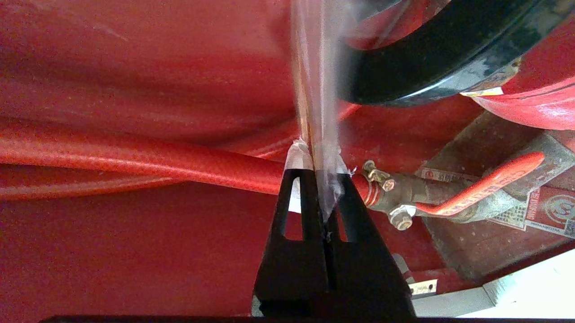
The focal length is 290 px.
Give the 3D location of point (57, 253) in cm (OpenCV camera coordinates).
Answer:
(-15.4, 6.1, 19.2)

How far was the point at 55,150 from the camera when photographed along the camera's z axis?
0.150 metres

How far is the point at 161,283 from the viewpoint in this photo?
0.204m

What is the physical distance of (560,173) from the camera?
0.815ft

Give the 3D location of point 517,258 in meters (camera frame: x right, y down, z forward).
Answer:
(0.225, 0.094, 0.280)

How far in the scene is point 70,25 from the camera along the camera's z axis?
17.4cm

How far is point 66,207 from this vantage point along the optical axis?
212mm

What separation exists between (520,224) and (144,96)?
1.185 ft

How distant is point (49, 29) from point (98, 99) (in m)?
0.053

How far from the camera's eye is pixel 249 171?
0.193 metres

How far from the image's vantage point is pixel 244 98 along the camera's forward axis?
0.790 ft

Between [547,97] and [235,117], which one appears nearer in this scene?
[547,97]

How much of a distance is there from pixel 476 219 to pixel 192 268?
0.274 meters

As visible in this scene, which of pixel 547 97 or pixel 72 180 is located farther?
pixel 72 180

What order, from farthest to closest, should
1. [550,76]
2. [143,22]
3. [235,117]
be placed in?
[235,117] > [143,22] > [550,76]

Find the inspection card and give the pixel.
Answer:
(314, 81)

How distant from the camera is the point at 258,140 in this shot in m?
0.264

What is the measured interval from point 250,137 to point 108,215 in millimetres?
128
